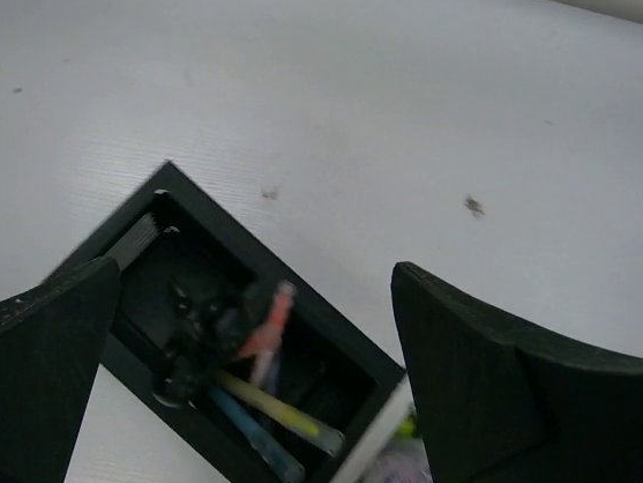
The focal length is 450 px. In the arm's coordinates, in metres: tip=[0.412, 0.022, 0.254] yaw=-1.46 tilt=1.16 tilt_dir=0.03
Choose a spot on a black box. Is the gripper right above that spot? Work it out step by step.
Black box: at (357, 377)
Spot straight below the gripper: (226, 297)
Offset right in the picture ≈ 0.080 m
Offset up in the picture ≈ -0.043 m
Picture right, in the arm's axes = (cos(yaw), sin(yaw)) = (cos(-1.46), sin(-1.46)) = (0.111, -0.994)
Picture up, in the arm's axes = (-sin(yaw), cos(yaw)) = (0.994, 0.111)
Move = offset right * picture right + offset up * picture up = 0.080 * (0.111, -0.994) + (-0.043) * (0.994, 0.111) = (-0.034, -0.084) m
Target = tip + move = (0.412, 0.022) + (-0.034, -0.084) = (0.378, -0.062) m
Length of the move = sqrt((-0.034)^2 + (-0.084)^2) = 0.091 m
Lined up (within 0.02 m)? 0.091 >= 0.02, so no
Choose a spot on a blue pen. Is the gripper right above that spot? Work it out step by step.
Blue pen: at (282, 463)
Spot straight below the gripper: (226, 297)
Offset right in the picture ≈ 0.035 m
Offset up in the picture ≈ -0.087 m
Picture right, in the arm's axes = (cos(yaw), sin(yaw)) = (cos(-1.46), sin(-1.46)) = (0.111, -0.994)
Picture up, in the arm's axes = (-sin(yaw), cos(yaw)) = (0.994, 0.111)
Move = offset right * picture right + offset up * picture up = 0.035 * (0.111, -0.994) + (-0.087) * (0.994, 0.111) = (-0.083, -0.044) m
Target = tip + move = (0.412, 0.022) + (-0.083, -0.044) = (0.329, -0.022) m
Length of the move = sqrt((-0.083)^2 + (-0.044)^2) = 0.094 m
Lined up (within 0.02 m)? 0.094 >= 0.02, so no
